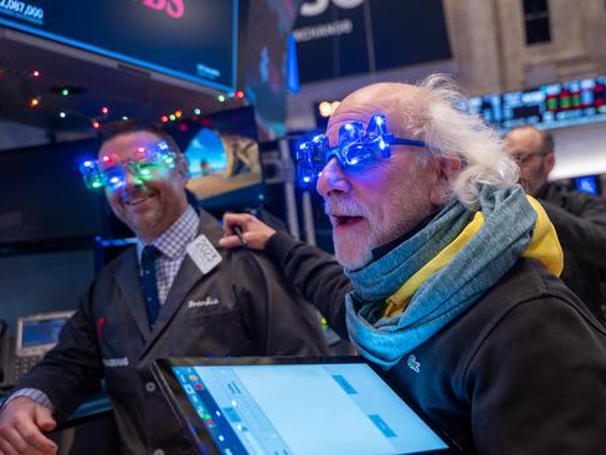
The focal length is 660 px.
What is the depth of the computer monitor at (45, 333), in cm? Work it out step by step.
Edges: (18, 318), (70, 318)
Physical size: about 19.5 cm
Size in the image = 70 - 18 = 52 px
Distance = focal length * physical size / size in the image = 660 * 19.5 / 52 = 247.5 cm
